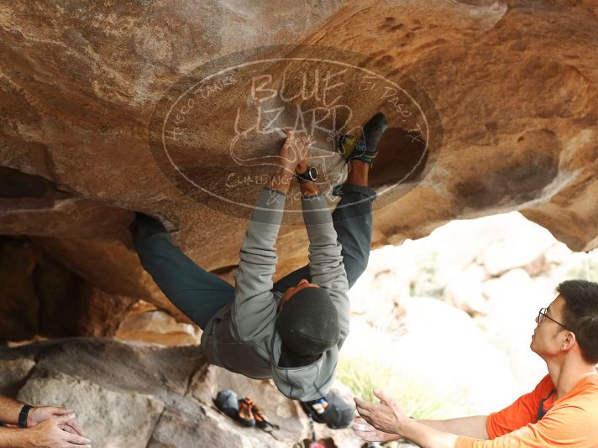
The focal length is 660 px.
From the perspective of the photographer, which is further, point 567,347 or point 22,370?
point 22,370

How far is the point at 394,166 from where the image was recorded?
3.32m

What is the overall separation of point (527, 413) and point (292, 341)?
100cm

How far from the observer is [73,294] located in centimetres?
520

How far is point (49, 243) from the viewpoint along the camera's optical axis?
4.74m

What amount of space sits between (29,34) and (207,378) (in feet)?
8.50

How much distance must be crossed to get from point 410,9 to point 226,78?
67 centimetres

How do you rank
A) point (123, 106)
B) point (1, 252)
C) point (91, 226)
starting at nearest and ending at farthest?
point (123, 106) < point (91, 226) < point (1, 252)

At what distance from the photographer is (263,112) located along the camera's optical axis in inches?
91.3

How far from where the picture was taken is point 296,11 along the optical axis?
6.27ft

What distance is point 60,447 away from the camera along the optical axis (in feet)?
8.45

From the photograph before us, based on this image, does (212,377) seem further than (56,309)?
No

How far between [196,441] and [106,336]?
6.81 ft

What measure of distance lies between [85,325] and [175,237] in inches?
80.6

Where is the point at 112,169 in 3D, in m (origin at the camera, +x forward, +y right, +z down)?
(2.75, -0.77, -0.23)

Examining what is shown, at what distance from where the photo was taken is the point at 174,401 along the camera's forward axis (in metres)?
3.61

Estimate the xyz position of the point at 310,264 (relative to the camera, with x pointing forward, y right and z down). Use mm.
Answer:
(2629, 45, 162)

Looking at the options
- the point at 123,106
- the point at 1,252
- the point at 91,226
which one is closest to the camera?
the point at 123,106

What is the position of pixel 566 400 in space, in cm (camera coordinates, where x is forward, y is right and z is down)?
(226, 91, 60)

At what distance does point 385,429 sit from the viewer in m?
2.50

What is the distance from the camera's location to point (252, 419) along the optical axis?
388cm

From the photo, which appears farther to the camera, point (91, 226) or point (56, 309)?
point (56, 309)

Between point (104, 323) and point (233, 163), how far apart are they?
117 inches
